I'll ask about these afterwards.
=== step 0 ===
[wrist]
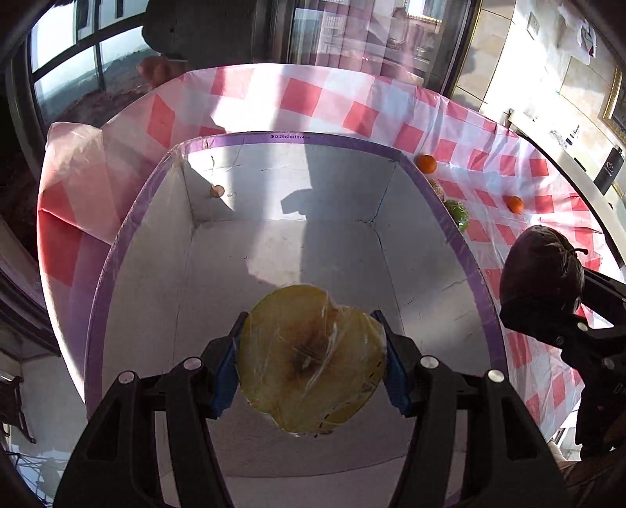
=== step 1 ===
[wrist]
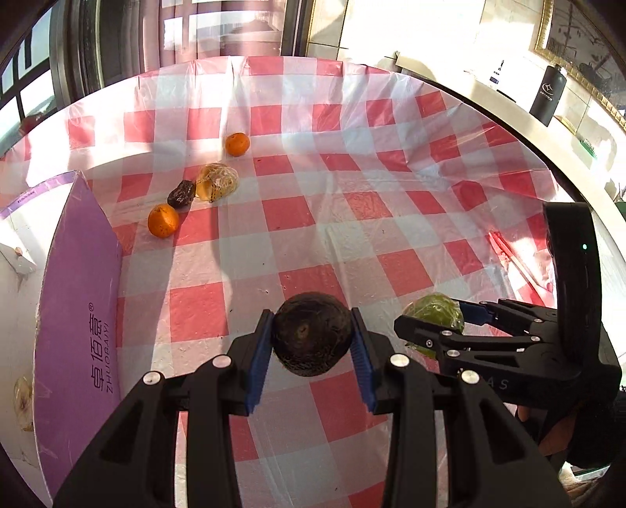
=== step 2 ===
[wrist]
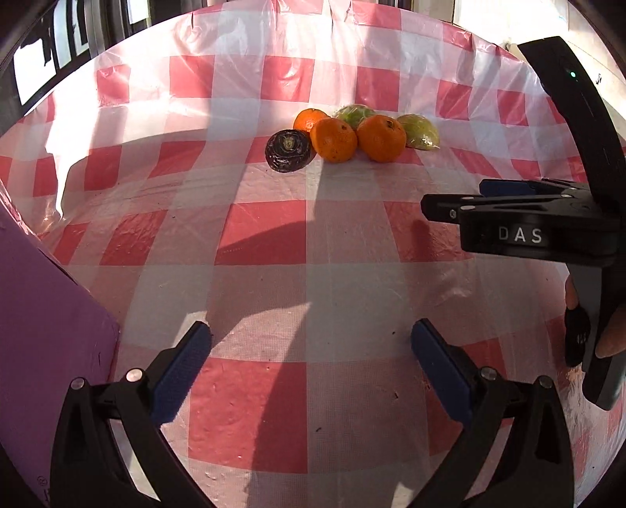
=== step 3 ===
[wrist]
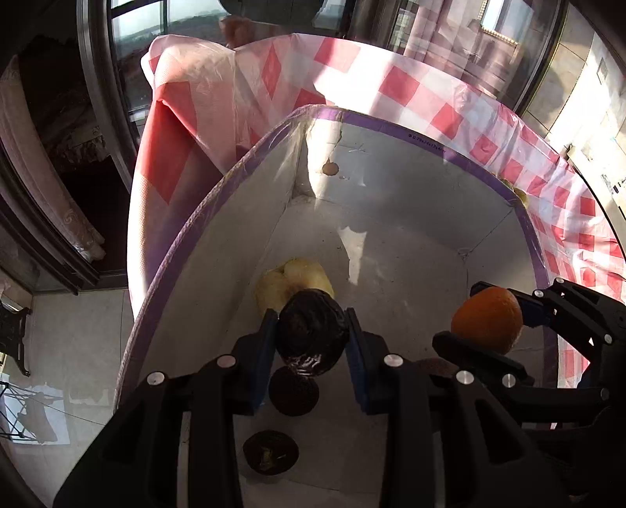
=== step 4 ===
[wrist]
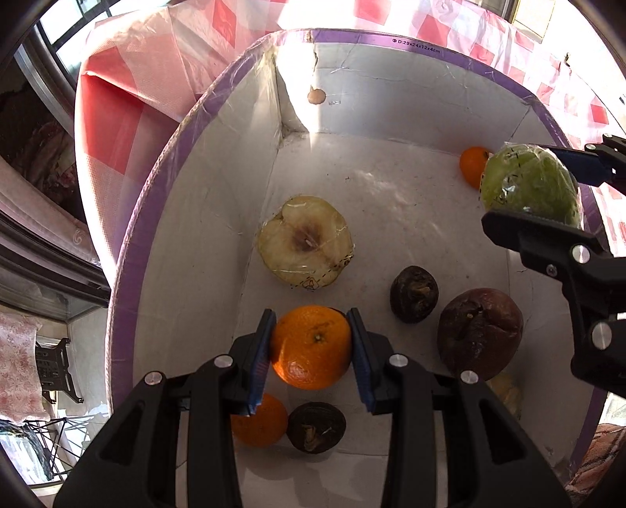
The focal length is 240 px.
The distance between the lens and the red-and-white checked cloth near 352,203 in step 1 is 32.1 cm.
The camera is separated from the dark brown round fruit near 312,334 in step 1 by 10.3 cm.
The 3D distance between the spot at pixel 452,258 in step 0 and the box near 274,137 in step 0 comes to 20.0 cm.
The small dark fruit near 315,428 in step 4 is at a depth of 12.7 cm.
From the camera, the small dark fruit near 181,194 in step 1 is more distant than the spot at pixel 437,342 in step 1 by 13.1 cm.
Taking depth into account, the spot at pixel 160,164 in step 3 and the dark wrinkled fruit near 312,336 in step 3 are 10.9 cm apart.
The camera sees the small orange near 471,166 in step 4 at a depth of 18.4 cm.
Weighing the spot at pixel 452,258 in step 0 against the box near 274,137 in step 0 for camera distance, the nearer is the spot at pixel 452,258 in step 0.
